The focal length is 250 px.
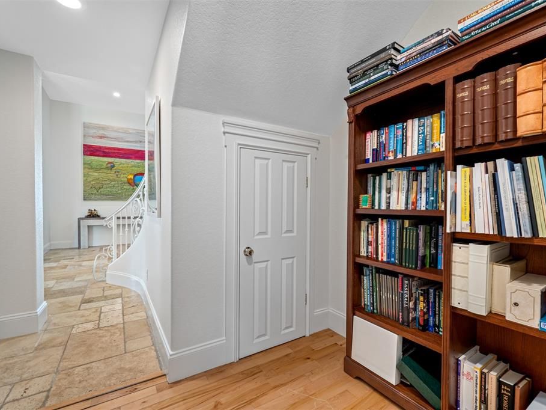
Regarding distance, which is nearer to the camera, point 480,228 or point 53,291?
point 480,228

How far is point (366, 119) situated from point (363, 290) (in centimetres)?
126

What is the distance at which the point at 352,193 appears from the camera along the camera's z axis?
5.84 ft

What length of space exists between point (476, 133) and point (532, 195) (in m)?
0.35

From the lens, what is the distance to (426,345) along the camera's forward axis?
4.53 feet

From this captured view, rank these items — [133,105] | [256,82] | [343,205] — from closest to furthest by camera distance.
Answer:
[256,82] < [343,205] < [133,105]

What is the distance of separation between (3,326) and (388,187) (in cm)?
358

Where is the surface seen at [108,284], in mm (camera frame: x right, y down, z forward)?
(-2472, 1196, 3748)

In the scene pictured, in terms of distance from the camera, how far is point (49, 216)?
5.59 m

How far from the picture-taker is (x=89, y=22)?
2033 mm

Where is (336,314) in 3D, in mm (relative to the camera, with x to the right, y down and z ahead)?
(627, 1086, 2455)

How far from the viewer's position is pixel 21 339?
7.61ft

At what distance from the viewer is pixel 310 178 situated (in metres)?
2.38

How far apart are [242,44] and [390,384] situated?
2.37 metres

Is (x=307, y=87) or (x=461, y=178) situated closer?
(x=461, y=178)

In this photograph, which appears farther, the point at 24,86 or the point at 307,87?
the point at 24,86

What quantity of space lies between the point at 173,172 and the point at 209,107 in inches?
22.0

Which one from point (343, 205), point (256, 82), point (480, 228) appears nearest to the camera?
point (480, 228)

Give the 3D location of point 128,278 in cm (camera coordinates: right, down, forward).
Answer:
(-212, 108, 367)

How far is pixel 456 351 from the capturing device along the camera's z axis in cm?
130

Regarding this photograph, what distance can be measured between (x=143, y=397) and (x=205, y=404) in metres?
0.43

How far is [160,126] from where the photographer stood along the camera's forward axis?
6.99 feet

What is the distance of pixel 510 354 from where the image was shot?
1316 millimetres
